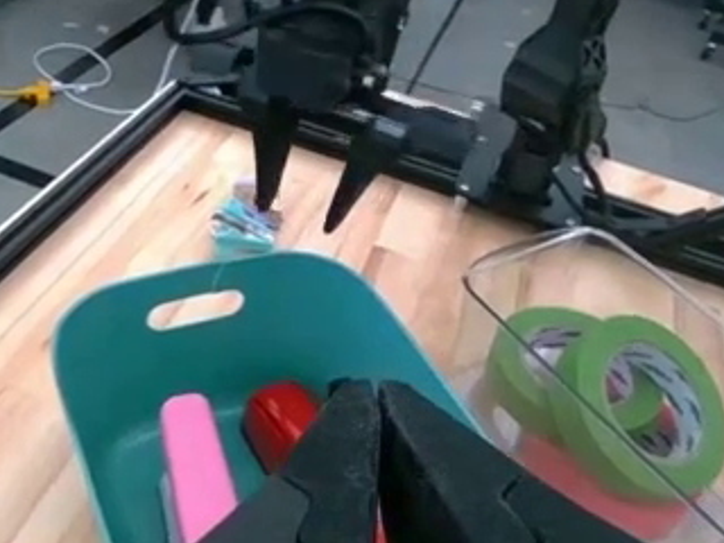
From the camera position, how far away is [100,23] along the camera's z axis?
2.782 meters

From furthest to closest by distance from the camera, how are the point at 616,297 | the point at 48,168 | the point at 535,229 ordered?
the point at 48,168
the point at 535,229
the point at 616,297

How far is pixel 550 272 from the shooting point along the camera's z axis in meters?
0.695

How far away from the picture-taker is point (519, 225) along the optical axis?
0.745 metres

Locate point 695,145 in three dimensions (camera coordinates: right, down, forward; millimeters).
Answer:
(1297, -489, 2957)

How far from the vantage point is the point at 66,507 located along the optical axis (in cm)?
41.9

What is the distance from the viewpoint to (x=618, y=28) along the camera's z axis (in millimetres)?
3793

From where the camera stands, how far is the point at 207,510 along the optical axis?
1.171 ft

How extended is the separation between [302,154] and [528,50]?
0.795ft

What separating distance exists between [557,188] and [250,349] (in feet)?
1.377

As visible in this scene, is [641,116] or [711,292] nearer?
[711,292]

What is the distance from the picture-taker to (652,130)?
9.793ft

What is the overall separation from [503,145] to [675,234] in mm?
193

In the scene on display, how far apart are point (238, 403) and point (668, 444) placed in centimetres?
28.8

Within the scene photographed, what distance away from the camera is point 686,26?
400.6 cm

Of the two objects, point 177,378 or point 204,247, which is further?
point 204,247

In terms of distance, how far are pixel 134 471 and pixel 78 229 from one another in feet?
0.816

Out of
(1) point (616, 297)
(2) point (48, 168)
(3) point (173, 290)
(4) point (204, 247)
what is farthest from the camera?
(2) point (48, 168)

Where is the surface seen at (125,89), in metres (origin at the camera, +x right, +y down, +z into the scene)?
(-0.806, -0.618, 2.455)

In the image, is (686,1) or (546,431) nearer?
(546,431)

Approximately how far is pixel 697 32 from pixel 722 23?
0.168 metres

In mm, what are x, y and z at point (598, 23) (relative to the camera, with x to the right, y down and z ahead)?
(198, -209, 636)

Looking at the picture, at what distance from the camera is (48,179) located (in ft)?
6.512
